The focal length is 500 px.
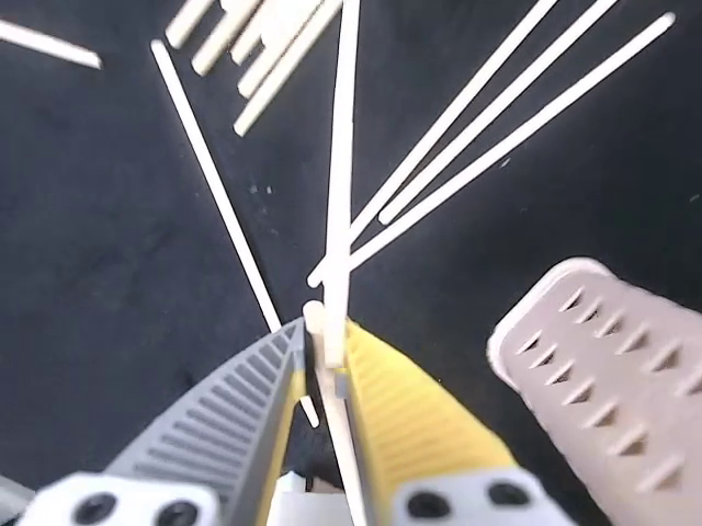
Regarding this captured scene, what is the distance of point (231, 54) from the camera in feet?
0.732

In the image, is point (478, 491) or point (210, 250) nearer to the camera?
point (478, 491)

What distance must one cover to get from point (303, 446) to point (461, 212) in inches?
5.89

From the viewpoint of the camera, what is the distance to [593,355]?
0.190 m

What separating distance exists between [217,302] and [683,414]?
19.4cm

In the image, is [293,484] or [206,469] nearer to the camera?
[206,469]

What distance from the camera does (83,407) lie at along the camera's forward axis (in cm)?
26.4

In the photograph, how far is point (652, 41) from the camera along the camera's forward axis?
223 millimetres

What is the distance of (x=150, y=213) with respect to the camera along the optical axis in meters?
0.241

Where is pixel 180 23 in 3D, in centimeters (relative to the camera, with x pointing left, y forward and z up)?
(7.0, 22.0, 10.2)

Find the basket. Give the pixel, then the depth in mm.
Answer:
(614, 373), 176 mm

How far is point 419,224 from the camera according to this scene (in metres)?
0.242

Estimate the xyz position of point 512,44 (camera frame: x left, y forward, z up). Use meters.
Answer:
(-0.077, 0.222, 0.094)

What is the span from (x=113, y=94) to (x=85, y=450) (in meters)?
0.186

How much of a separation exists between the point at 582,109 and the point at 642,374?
0.125m

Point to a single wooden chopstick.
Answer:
[343, 164]

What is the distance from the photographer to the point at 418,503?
0.074 m

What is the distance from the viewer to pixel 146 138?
23.2 centimetres
